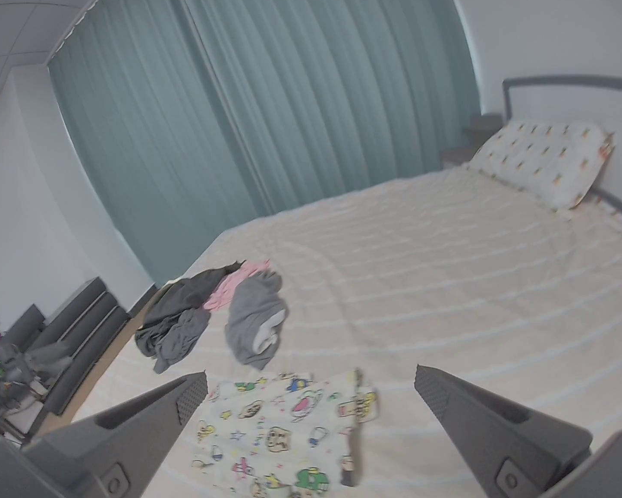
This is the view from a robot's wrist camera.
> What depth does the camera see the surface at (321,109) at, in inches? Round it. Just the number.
53
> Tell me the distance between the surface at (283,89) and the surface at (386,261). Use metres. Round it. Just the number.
1.32
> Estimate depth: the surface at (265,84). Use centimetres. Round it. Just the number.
127
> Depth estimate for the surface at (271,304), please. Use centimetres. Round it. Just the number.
55
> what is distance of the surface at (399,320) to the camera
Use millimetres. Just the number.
439
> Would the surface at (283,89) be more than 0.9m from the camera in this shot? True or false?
true
